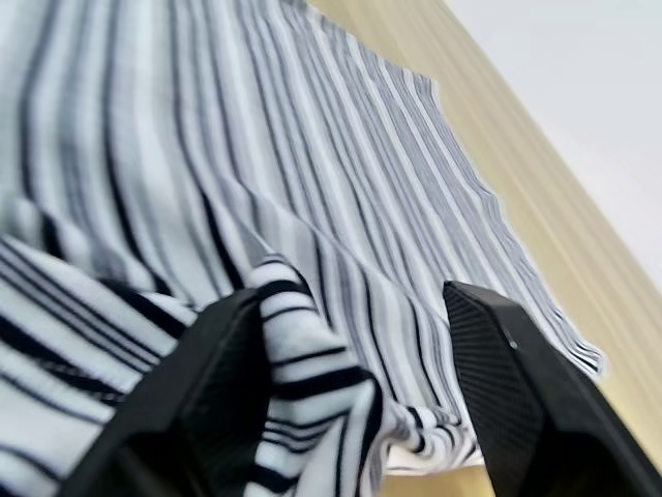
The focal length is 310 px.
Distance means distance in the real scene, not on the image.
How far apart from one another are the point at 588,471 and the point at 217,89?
22.5 centimetres

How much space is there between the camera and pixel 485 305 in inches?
2.80

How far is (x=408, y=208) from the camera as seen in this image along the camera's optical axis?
0.248 m

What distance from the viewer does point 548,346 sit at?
0.200 feet

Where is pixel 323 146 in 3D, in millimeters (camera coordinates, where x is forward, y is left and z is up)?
(223, 9, 85)

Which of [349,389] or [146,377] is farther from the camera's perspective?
[349,389]

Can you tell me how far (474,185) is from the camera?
339 millimetres

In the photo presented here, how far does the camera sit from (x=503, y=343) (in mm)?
63

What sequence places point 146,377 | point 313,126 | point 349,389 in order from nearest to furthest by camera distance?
point 146,377 → point 349,389 → point 313,126

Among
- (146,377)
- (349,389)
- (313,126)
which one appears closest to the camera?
(146,377)

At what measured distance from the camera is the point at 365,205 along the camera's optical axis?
0.217m

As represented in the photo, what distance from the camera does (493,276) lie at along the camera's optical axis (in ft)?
0.893

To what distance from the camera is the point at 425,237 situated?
242 millimetres

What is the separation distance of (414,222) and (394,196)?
0.084ft

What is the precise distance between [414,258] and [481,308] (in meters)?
0.150

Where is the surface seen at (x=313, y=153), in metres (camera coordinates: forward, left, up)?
(0.212, 0.015, 0.076)

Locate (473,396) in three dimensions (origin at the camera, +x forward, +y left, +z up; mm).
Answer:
(77, -34, -32)

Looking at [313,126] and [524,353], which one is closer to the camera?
[524,353]

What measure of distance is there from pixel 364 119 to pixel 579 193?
44.6 centimetres

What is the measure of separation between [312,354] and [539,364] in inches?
1.92

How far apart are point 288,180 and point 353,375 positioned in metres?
0.134

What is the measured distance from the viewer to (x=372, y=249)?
0.643 feet
